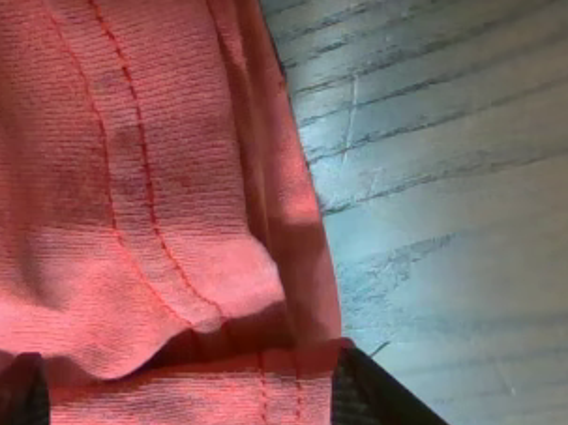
Range to point (403, 6)? No need to be exact. Tell me briefly. Answer: From the viewpoint of this photo, point (403, 6) is 9 cm away.
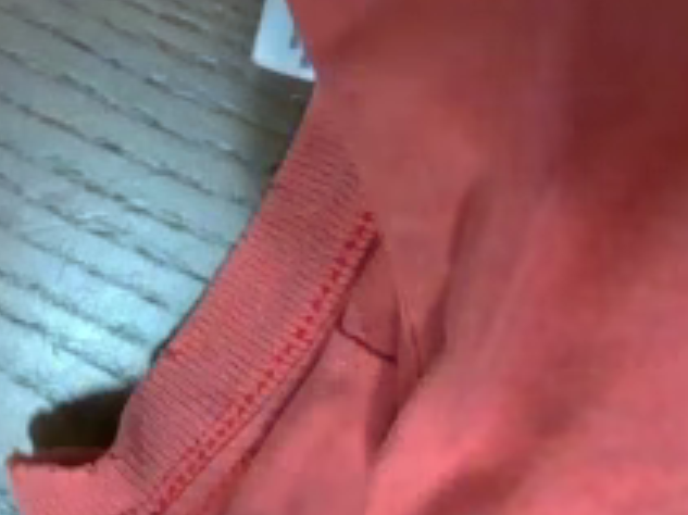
Range to point (611, 275)? No need to be exact. Tell me briefly. Answer: From the viewpoint of this photo, point (611, 275) is 15 cm away.
